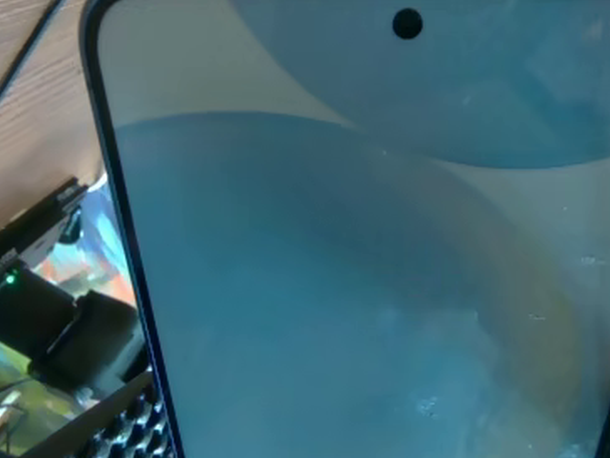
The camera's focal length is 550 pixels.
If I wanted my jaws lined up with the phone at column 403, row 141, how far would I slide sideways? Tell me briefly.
5 millimetres right.
